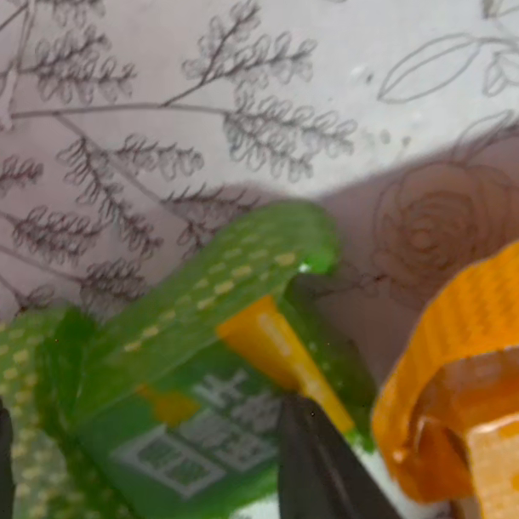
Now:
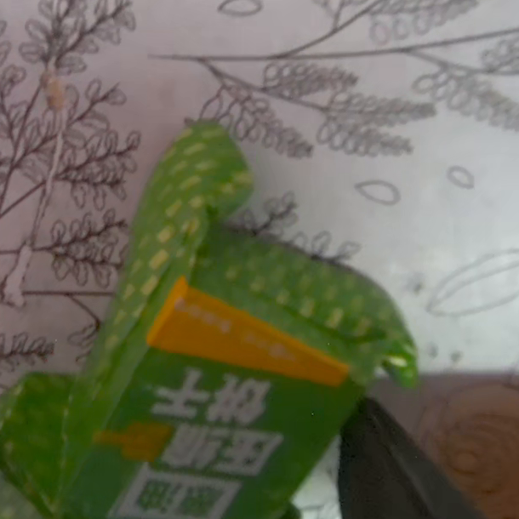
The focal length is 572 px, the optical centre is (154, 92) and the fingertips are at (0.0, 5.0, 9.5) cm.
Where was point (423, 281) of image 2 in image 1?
[373, 72]
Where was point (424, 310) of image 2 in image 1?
[375, 99]
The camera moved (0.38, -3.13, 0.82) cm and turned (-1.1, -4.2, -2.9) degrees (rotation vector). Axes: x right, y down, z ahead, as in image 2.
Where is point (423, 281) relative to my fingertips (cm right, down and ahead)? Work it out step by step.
Match in image 1: (373, 72)
Lens distortion: small
Without the rotation = (373, 72) rotated by (1.1, 4.2, 2.9) degrees = (424, 73)
Disparity in y = 73 - 281 = -208 px
Pixels from centre = 73 - 92 = -19 px
Depth = (focal length · move down - pixels from centre · move ahead) / disparity = (572 · (-3.13) - (-19) · 0.82) / (-208) = (-1790.36 - (-15.58)) / (-208) = -1774.78 / (-208) = 8.5 cm
Right of the camera ≈ 4.0 cm
Down from the camera ≈ 2.6 cm
Offset = (right, down, depth) - fingertips = (4.0, 2.6, 8.5) - (0.0, 5.0, 9.5) = (4.0, -2.4, -1.0) cm
If I closed now, would that point be between the fingertips? no
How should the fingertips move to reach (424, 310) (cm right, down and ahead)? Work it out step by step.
Match in image 1: (375, 99)
Lens distortion: small
Without the rotation = (375, 99) rotated by (1.1, 4.2, 2.9) degrees = (424, 101)
Disparity in y = 101 - 310 = -209 px
Pixels from centre = 101 - 92 = 9 px
Depth = (focal length · move down - pixels from centre · move ahead) / disparity = (572 · (-3.13) - 9 · 0.82) / (-209) = (-1790.36 - 7.38) / (-209) = -1797.74 / (-209) = 8.6 cm
Right of the camera ≈ 4.1 cm
Down from the camera ≈ 3.1 cm
Offset = (right, down, depth) - fingertips = (4.1, 3.1, 8.6) - (0.0, 5.0, 9.5) = (4.1, -1.9, -0.9) cm
If I closed now, would that point be between the fingertips? no
